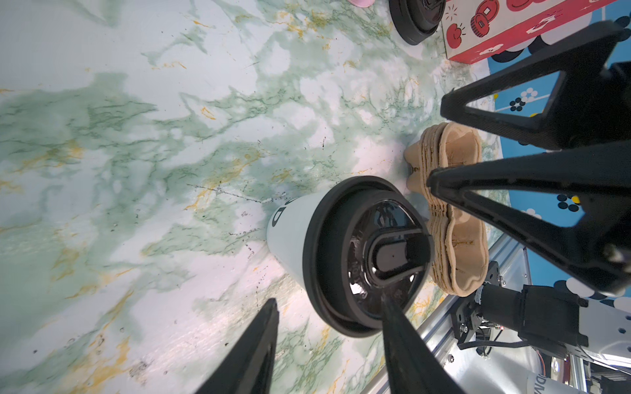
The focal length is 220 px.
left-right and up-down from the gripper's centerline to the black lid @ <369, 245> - right by 1 in / up by 0 in
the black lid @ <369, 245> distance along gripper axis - 1 in
